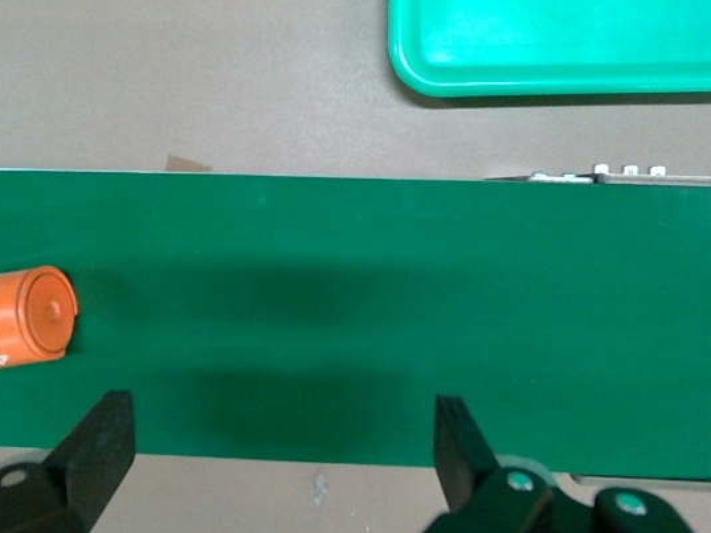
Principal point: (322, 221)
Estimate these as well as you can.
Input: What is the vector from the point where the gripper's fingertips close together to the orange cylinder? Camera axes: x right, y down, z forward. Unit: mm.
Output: -125, -17, 56
